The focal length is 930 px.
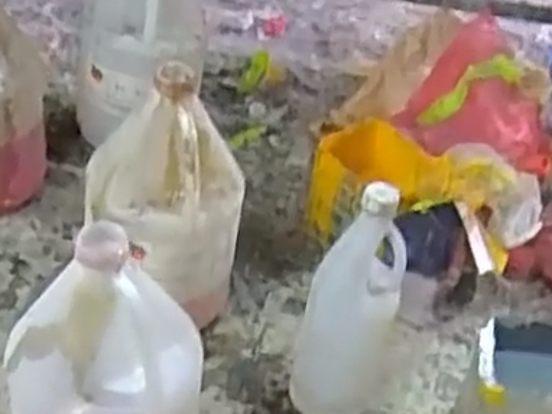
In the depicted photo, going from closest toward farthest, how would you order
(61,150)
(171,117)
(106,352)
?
(106,352)
(171,117)
(61,150)

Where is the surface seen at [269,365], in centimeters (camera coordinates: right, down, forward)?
(-0.7, 16.5, 96.5)

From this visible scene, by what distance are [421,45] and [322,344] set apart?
1.766ft

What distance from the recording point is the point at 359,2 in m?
1.560

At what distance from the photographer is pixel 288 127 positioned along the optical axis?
1.255 metres

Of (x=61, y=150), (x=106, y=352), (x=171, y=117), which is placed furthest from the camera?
(x=61, y=150)

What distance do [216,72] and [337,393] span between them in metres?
0.635

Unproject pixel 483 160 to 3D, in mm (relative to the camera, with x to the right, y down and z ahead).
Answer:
(210, -47, 951)

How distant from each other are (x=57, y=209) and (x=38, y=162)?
7.7cm

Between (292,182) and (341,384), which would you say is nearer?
(341,384)

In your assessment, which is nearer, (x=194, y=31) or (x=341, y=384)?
(x=341, y=384)

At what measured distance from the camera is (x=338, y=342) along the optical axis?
2.767ft

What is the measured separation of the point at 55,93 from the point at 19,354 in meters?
0.664

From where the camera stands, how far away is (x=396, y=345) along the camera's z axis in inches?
39.87

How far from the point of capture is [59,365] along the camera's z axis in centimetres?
68.5

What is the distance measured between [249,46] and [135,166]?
1.910 ft

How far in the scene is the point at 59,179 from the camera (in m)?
1.156

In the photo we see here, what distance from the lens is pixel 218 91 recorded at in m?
1.340

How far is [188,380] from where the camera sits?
0.748 metres

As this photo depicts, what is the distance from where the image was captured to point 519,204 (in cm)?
93.1

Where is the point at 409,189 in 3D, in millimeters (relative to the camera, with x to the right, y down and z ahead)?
(147, -19, 1030)

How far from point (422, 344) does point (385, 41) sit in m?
0.640

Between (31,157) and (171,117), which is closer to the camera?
(171,117)
